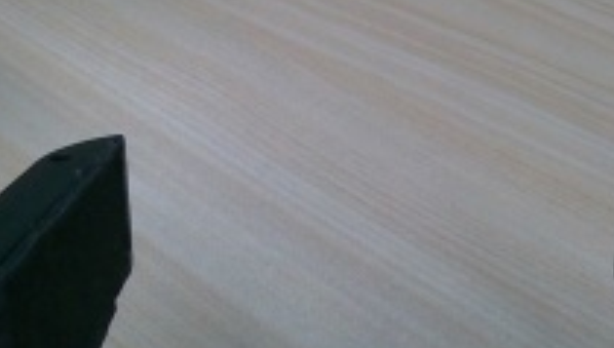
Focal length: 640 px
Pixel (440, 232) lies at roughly 17 cm from the camera.
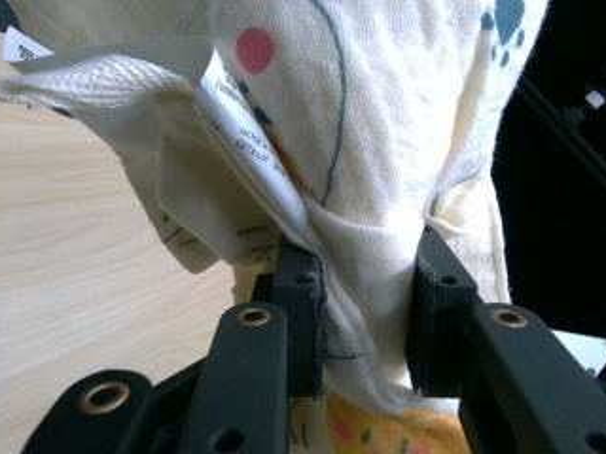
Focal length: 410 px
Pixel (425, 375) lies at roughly 8 cm from the camera.
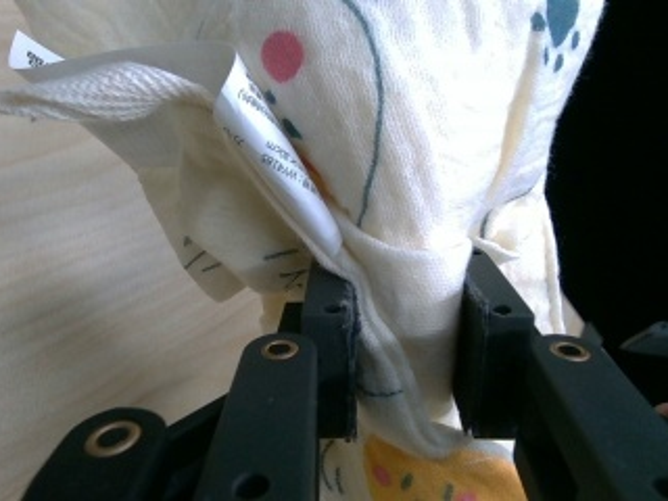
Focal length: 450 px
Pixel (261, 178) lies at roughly 8 cm from the camera.
